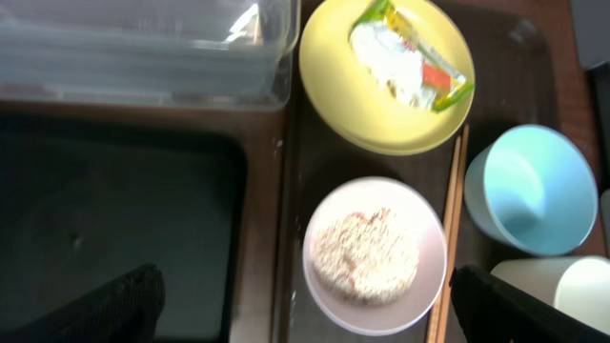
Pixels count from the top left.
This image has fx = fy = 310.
Of the spot at pixel <588, 134> and the spot at pixel <337, 310>, the one in front from the camera's view is the spot at pixel <337, 310>.
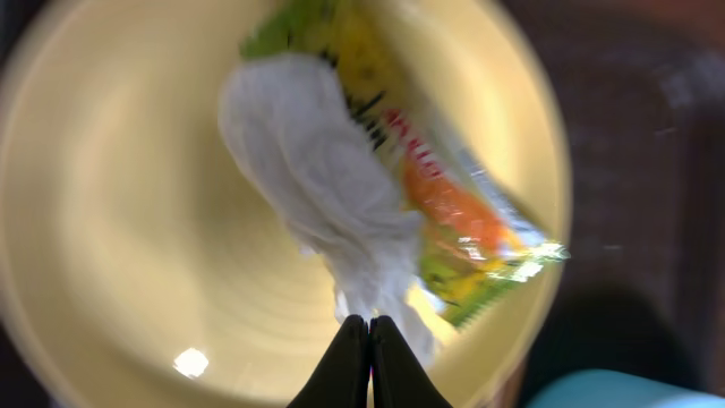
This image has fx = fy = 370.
Of the spot at pixel <292, 33> and the spot at pixel <707, 257>, the one in front from the camera's view is the spot at pixel <292, 33>.
